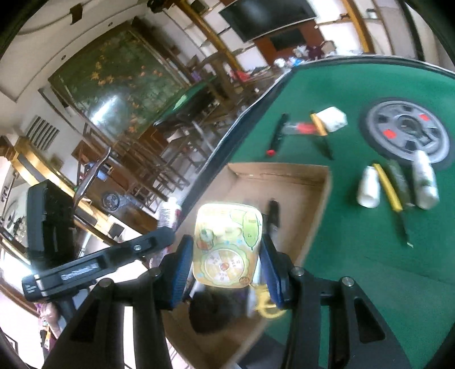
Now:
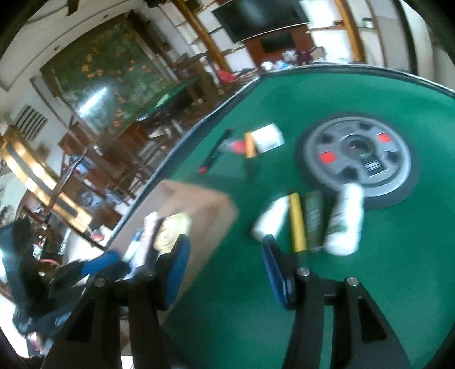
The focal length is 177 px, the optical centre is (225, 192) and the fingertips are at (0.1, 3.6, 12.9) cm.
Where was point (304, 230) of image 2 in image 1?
[395, 193]
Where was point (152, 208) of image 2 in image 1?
[216, 196]
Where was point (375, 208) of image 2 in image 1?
[438, 171]
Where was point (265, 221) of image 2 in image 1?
[366, 186]
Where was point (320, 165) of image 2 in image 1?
[387, 140]
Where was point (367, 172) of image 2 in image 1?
[422, 144]
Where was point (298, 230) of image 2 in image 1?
[391, 192]
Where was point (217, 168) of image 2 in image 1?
[286, 149]
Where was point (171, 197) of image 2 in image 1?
[238, 182]
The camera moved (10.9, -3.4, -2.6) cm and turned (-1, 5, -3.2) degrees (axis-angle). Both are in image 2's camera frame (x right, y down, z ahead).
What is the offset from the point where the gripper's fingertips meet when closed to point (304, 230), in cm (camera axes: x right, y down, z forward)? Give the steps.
In image 1: (395, 193)
Lens distortion: too large to triangulate
Estimated depth ≈ 18.3 cm
Right of the camera ≈ 8.9 cm
Down from the camera ≈ 4.4 cm
Offset = (right, down, depth) − fingertips = (8.9, 4.4, 18.3) − (0.1, 3.6, 12.9) = (8.8, 0.8, 5.4) cm
Between the fingers? no
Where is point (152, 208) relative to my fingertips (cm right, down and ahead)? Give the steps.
In image 1: (216, 196)
Lens distortion: too large to triangulate
Estimated depth ≈ 34.8 cm
Right of the camera ≈ -15.4 cm
Down from the camera ≈ 3.4 cm
Offset = (right, down, depth) − fingertips = (-15.4, 3.4, 34.8) − (0.1, 3.6, 12.9) = (-15.5, -0.2, 21.9) cm
Between the fingers? no
